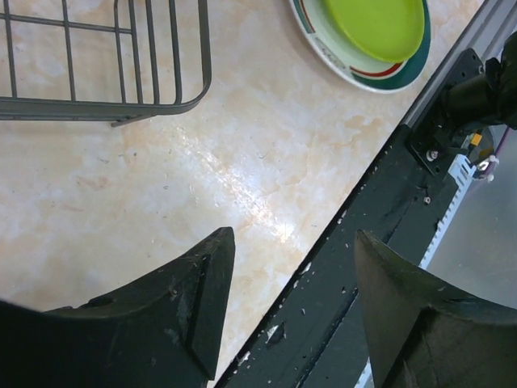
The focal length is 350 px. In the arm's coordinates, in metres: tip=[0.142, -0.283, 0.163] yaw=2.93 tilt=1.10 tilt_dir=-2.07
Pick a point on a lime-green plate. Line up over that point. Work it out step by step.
Lime-green plate: pixel (380, 23)
Going straight down, the gripper lands at: (200, 242)
Error right in the image ≈ 0.176 m
Error up in the image ≈ 0.234 m
Image right, in the arm's axes = (cos(yaw), sin(yaw)) = (cos(2.93), sin(2.93)) = (-0.978, 0.210)
Image up, in the arm's axes = (-sin(yaw), cos(yaw)) = (-0.210, -0.978)
Move = error right · image right + error up · image up = 0.176 · (-0.978, 0.210) + 0.234 · (-0.210, -0.978) = (-0.221, -0.192) m
New position = tip + move = (0.142, -0.283) + (-0.221, -0.192) = (-0.079, -0.475) m
Distance to move = √((-0.221)² + (-0.192)²) = 0.293 m
Lined up before moving (within 0.02 m)? 0.293 ≥ 0.02, so no
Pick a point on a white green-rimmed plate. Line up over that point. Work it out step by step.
White green-rimmed plate: pixel (382, 77)
Going straight down, the gripper lands at: (200, 242)
Error right in the image ≈ 0.185 m
Error up in the image ≈ 0.179 m
Image right, in the arm's axes = (cos(yaw), sin(yaw)) = (cos(2.93), sin(2.93)) = (-0.978, 0.210)
Image up, in the arm's axes = (-sin(yaw), cos(yaw)) = (-0.210, -0.978)
Move = error right · image right + error up · image up = 0.185 · (-0.978, 0.210) + 0.179 · (-0.210, -0.978) = (-0.219, -0.136) m
New position = tip + move = (0.142, -0.283) + (-0.219, -0.136) = (-0.077, -0.419) m
Distance to move = √((-0.219)² + (-0.136)²) = 0.258 m
Lined up before moving (within 0.02 m)? 0.258 ≥ 0.02, so no
